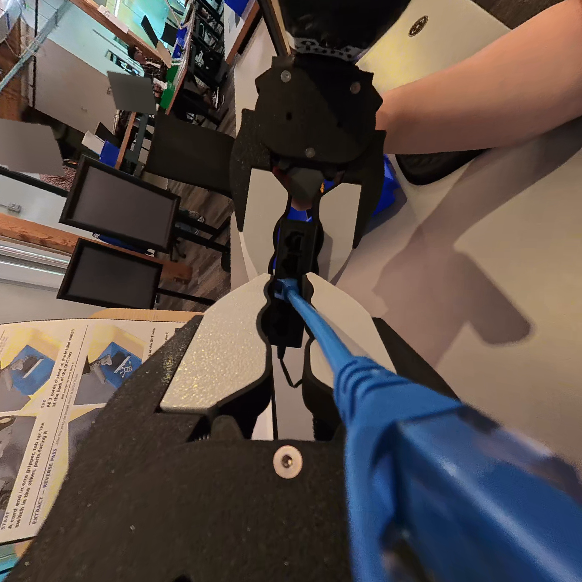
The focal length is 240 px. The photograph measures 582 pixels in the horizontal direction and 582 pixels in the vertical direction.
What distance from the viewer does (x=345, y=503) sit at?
0.044 metres

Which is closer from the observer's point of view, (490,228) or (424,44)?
(490,228)

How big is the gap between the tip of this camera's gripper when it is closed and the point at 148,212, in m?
0.971

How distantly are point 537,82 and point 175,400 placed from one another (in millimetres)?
371

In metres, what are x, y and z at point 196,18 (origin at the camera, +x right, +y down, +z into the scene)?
(-1.667, -4.819, 4.325)

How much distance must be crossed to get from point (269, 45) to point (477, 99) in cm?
136.3

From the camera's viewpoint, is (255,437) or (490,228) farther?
(255,437)

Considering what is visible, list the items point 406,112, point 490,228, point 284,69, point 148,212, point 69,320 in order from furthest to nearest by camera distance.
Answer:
point 148,212 > point 69,320 > point 490,228 > point 406,112 > point 284,69

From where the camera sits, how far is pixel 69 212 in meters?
0.758

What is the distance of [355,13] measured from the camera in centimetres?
7.4

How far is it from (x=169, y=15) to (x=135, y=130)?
13.294 feet

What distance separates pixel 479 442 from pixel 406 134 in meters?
0.298

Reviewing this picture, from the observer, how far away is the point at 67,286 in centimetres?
88.4

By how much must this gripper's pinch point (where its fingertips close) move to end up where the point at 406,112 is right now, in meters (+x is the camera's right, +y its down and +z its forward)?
(0.114, -0.167, 0.094)

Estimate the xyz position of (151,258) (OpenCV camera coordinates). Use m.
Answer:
(-1.697, -0.399, 2.962)

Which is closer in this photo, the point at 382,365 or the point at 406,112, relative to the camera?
the point at 382,365

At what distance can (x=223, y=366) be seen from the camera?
74 millimetres

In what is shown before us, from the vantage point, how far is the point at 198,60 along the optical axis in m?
4.919

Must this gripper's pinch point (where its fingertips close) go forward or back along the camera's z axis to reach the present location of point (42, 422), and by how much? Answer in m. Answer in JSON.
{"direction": "forward", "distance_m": 0.201}

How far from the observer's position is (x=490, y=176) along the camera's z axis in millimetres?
318

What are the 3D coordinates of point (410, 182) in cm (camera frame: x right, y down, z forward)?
(19.6, -17.7, 40.0)

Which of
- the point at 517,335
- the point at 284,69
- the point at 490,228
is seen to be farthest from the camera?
the point at 490,228

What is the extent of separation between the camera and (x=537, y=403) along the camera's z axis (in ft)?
0.787

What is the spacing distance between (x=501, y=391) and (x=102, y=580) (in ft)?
1.130

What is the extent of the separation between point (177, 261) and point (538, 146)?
4.224 meters

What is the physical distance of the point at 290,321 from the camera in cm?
15.9

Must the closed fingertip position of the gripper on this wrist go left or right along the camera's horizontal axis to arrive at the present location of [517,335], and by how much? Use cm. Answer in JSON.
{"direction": "right", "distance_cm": 24.4}
